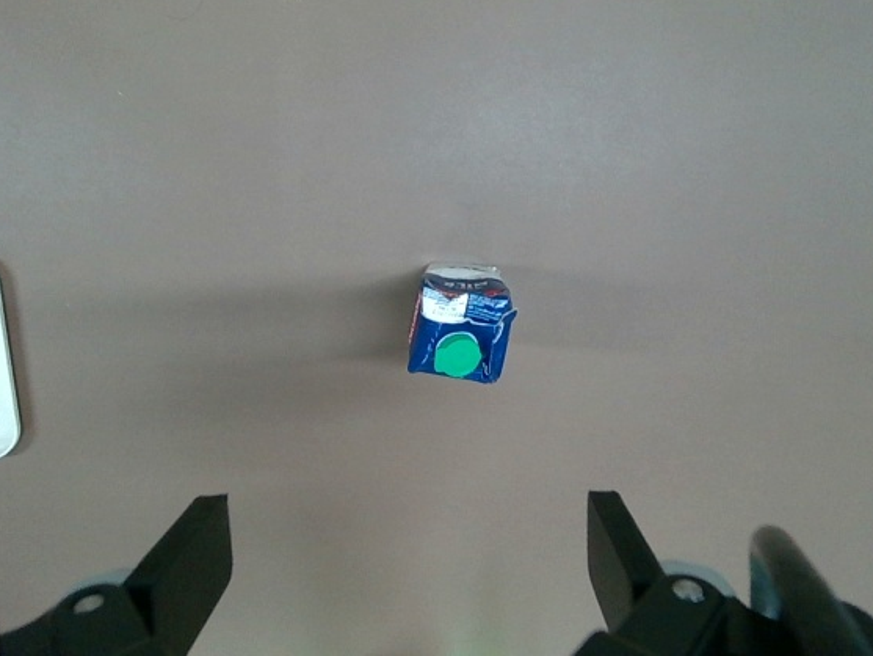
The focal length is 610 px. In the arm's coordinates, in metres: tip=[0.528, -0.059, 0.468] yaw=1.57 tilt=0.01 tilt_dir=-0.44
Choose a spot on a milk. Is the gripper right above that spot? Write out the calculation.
Milk: pixel (463, 325)
Going straight down, the gripper lands at: (431, 318)
Gap right in the picture ~ 0.022 m
Gap up in the picture ~ -0.005 m
Picture right, in the arm's axes = (cos(yaw), sin(yaw)) = (cos(1.57), sin(1.57)) = (0.001, 1.000)
Picture up, in the arm's axes = (-sin(yaw), cos(yaw)) = (-1.000, 0.001)
Move = gap right * picture right + gap up * picture up = 0.022 * (0.001, 1.000) + (-0.005) * (-1.000, 0.001) = (0.005, 0.022) m
Target = tip + move = (0.528, -0.059) + (0.005, 0.022) = (0.533, -0.037) m
Length of the move = sqrt(0.005**2 + 0.022**2) = 0.023 m
Lined up (within 0.02 m)? 0.023 >= 0.02, so no
